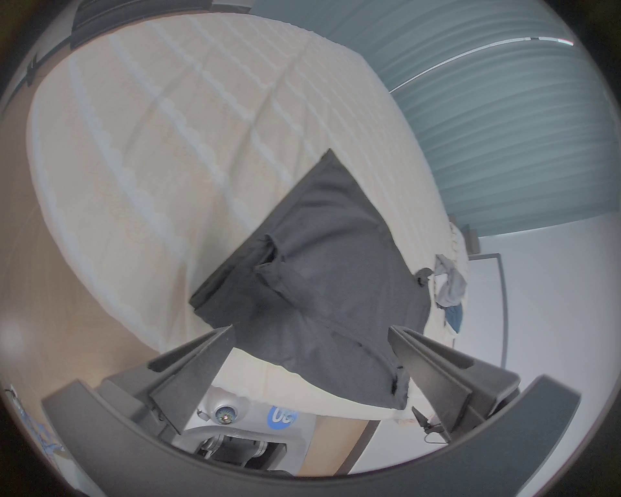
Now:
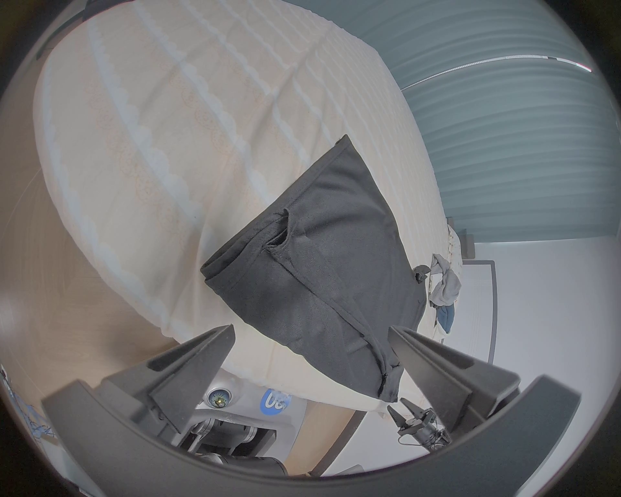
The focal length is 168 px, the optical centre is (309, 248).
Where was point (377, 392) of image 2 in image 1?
[387, 400]
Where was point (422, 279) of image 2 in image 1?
[425, 282]
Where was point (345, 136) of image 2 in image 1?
[329, 150]
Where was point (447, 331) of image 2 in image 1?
[457, 331]
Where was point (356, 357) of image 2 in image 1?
[357, 370]
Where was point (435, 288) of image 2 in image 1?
[440, 289]
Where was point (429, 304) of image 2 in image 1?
[435, 306]
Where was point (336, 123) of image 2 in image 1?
[319, 137]
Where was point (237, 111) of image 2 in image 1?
[215, 141]
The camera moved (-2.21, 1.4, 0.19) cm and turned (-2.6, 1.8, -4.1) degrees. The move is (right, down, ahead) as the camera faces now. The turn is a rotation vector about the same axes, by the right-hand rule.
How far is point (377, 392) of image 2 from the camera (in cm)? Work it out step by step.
In image 1: (387, 400)
Lens distortion: too large to triangulate
Estimated depth ~ 31.4 cm
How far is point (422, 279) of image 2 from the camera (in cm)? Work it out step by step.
In image 1: (425, 282)
Lens distortion: too large to triangulate
Estimated depth ~ 46.4 cm
